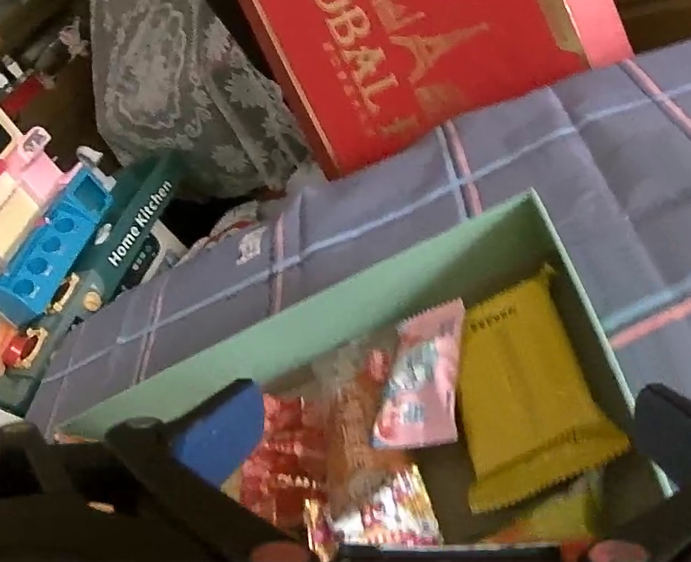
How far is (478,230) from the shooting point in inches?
10.58

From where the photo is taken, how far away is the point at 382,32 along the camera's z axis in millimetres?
492

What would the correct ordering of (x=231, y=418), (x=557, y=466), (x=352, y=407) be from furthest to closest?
(x=352, y=407) → (x=557, y=466) → (x=231, y=418)

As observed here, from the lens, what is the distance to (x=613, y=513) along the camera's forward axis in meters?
0.19

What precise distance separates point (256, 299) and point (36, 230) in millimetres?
634

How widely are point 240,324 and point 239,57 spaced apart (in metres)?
0.54

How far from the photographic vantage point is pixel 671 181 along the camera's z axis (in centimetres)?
27.7

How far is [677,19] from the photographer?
1.489ft

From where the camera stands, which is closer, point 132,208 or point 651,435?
point 651,435

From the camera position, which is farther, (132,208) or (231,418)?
(132,208)

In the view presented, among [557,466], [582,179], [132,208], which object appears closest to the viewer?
[557,466]

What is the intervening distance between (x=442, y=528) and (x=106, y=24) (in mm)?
1196

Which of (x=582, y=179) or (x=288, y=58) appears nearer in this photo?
(x=582, y=179)

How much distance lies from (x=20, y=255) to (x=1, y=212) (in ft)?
0.33

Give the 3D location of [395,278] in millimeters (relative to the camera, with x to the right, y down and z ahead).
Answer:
(25, -1, 289)

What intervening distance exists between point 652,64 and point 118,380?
1.690 ft

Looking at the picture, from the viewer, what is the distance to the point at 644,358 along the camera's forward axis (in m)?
0.23

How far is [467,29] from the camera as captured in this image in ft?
1.52

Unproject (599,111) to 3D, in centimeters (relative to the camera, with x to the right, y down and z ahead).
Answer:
(16.9, -11.5, 35.1)

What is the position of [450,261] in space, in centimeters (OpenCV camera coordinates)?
(5.1, -0.9, 28.1)

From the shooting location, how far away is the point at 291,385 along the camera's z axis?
328mm

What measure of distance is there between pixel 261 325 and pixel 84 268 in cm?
67.2

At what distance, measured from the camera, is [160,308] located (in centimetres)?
51.8
